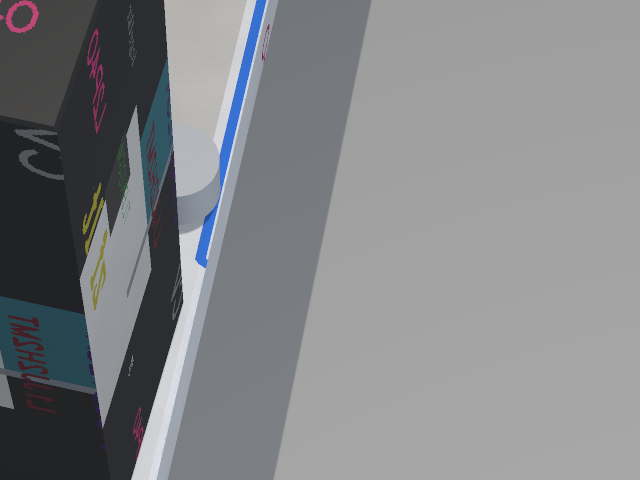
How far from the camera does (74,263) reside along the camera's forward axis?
1.516ft

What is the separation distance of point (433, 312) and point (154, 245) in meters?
0.943

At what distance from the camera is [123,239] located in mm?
512

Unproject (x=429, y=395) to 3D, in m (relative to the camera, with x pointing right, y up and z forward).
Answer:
(0.076, -0.109, 1.461)

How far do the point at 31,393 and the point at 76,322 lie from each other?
4.9cm

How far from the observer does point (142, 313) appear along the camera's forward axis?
0.564 metres

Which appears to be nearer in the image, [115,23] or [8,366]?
[115,23]

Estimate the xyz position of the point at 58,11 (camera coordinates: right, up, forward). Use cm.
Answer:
(-5.3, 4.7, 42.8)

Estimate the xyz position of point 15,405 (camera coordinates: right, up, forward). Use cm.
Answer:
(-7.9, -4.3, 53.9)

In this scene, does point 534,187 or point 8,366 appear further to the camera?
point 534,187

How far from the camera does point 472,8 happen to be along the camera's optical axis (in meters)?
1.623

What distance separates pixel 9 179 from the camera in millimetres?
435

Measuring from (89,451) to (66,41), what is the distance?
0.163 meters

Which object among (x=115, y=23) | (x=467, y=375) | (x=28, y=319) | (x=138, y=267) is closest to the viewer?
(x=115, y=23)

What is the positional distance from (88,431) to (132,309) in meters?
0.034

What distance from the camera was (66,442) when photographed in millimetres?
553

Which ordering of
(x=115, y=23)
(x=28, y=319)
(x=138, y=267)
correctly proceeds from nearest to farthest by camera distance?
(x=115, y=23) → (x=28, y=319) → (x=138, y=267)

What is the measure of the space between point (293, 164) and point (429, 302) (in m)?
0.150

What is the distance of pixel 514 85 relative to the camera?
5.215 feet

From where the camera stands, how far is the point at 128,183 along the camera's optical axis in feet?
1.649

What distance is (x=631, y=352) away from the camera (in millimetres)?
1482

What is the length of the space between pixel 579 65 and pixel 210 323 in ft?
1.169
